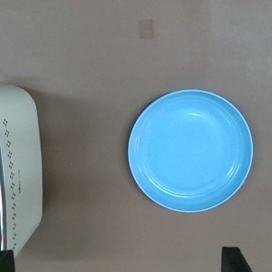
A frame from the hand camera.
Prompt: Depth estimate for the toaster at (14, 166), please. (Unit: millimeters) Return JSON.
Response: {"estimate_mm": 439}

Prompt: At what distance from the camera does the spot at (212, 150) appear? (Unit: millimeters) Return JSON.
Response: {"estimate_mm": 568}

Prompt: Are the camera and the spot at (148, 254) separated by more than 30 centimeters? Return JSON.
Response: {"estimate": true}

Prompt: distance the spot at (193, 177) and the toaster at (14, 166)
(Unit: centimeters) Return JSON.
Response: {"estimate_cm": 28.2}

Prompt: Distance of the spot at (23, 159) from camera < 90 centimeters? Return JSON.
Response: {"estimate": true}

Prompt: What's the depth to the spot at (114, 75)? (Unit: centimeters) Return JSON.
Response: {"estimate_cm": 55.8}

